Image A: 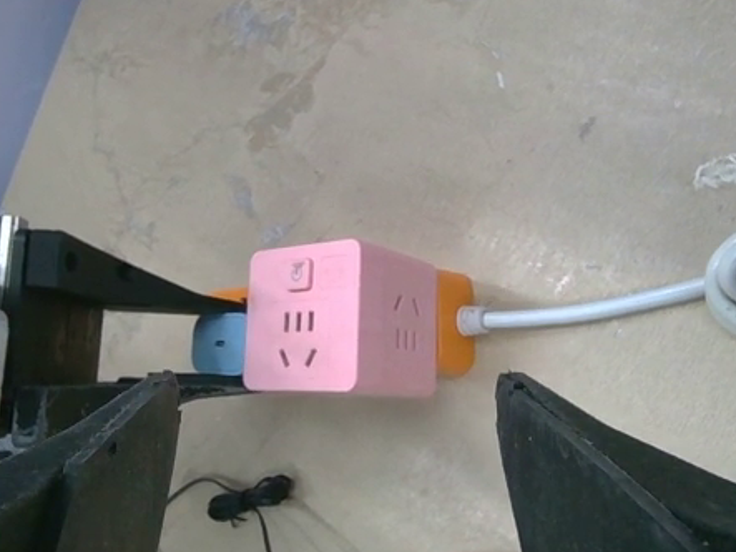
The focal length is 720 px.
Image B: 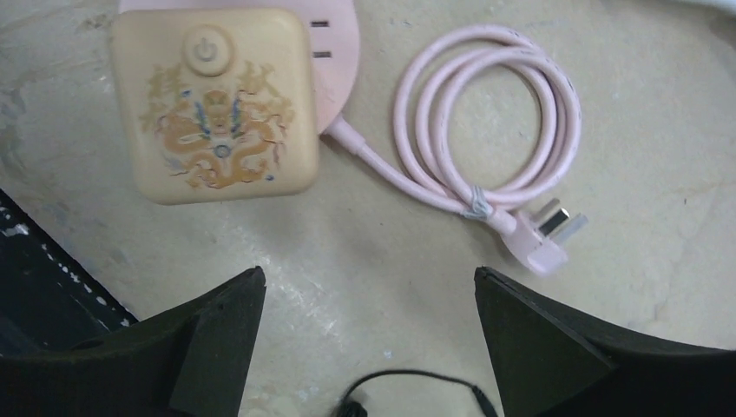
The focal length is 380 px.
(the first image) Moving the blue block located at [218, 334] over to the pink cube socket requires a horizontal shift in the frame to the right.
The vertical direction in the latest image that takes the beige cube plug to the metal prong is down.
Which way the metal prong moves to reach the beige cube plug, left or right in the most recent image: left.
